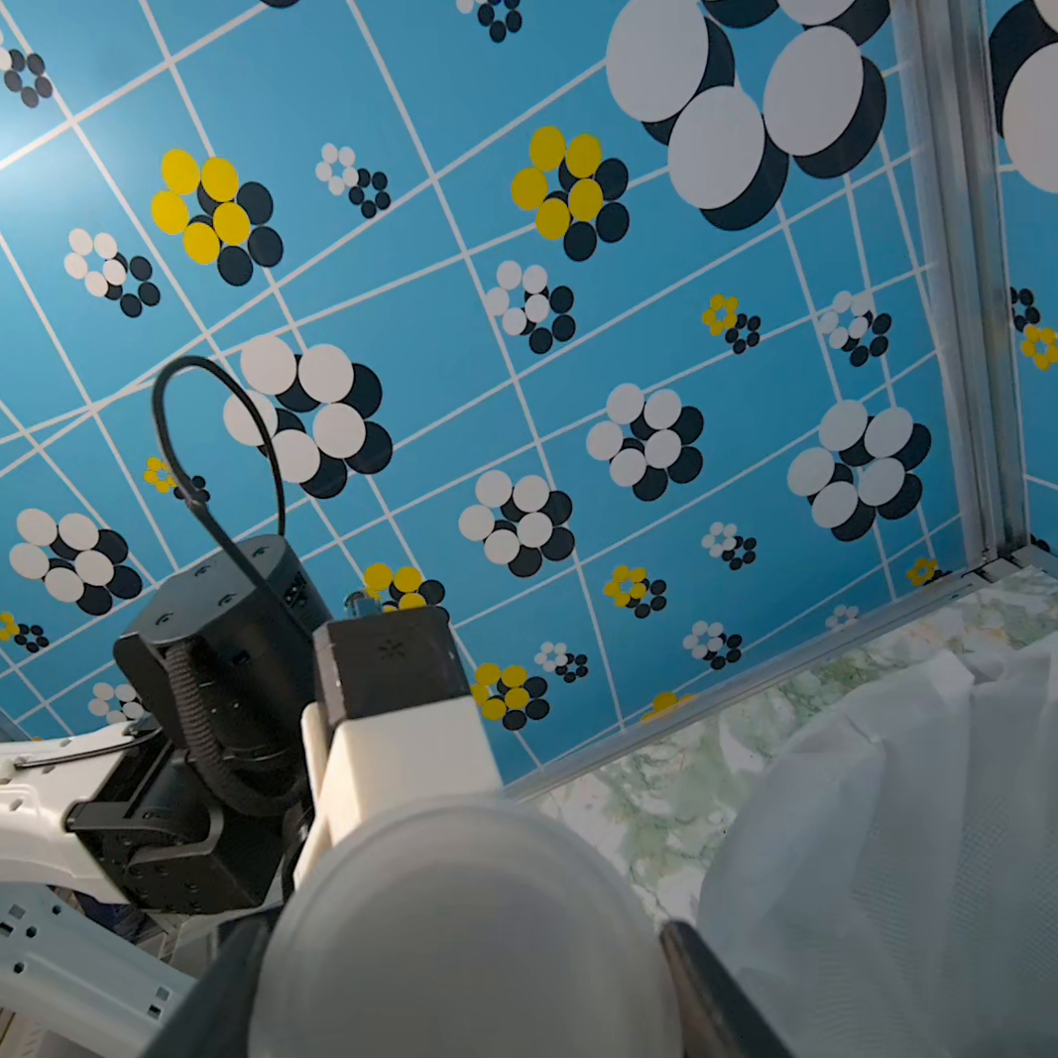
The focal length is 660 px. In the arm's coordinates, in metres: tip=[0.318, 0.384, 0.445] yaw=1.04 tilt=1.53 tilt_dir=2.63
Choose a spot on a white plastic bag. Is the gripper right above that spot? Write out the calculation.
White plastic bag: at (1031, 898)
Spot straight below the gripper: (447, 960)
Offset right in the picture ≈ 0.172 m
Offset up in the picture ≈ 0.143 m
Picture right, in the arm's axes = (cos(yaw), sin(yaw)) = (cos(1.04), sin(1.04)) = (0.506, 0.862)
Picture up, in the arm's axes = (-sin(yaw), cos(yaw)) = (-0.862, 0.506)
Move = offset right × picture right + offset up × picture up = 0.172 × (0.506, 0.862) + 0.143 × (-0.862, 0.506) = (-0.036, 0.221) m
Goal = tip + move = (0.318, 0.384) + (-0.036, 0.221) = (0.282, 0.605) m
Distance to move = √((-0.036)² + 0.221²) = 0.224 m
Lined up (within 0.02 m)? 0.224 ≥ 0.02, so no
